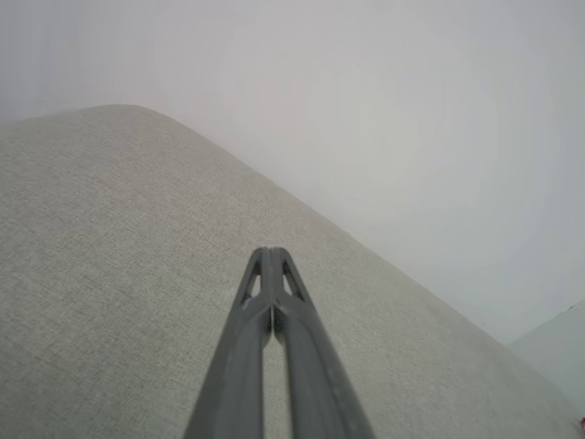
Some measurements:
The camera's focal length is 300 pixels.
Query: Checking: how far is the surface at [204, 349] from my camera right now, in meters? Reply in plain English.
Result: In camera coordinates, the surface at [204, 349] has a depth of 0.201 m.
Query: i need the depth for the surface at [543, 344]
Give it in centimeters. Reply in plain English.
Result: The range from the camera to the surface at [543, 344] is 83.3 cm.
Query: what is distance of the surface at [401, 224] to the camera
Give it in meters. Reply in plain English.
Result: The distance between the lens and the surface at [401, 224] is 0.693 m.
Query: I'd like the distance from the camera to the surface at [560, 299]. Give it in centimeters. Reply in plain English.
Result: The surface at [560, 299] sits 73.4 cm from the camera.
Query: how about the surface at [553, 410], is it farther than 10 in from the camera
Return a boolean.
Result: True
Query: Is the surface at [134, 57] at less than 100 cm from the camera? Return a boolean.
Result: True
